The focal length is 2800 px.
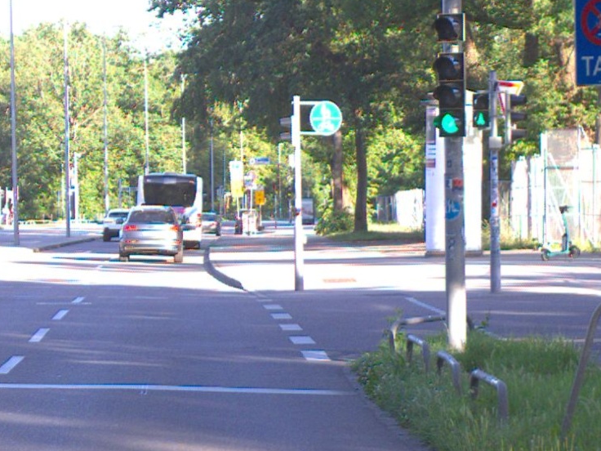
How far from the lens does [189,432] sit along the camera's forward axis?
18845 millimetres

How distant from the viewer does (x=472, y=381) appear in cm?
2137

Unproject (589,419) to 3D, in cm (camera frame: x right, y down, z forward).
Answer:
(176, 117, 1712)

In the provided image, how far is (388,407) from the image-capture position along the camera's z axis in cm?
2182

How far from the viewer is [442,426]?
61.5 feet

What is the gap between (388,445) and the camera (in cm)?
1810

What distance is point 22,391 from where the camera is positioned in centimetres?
2246

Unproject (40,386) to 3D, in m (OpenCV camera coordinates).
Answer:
(-2.18, 1.34, 23.43)

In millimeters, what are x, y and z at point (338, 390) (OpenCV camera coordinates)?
(324, 1396, 23961)

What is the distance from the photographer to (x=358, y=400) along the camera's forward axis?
22352 mm

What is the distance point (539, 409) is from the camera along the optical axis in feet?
61.6

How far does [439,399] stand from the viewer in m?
20.2
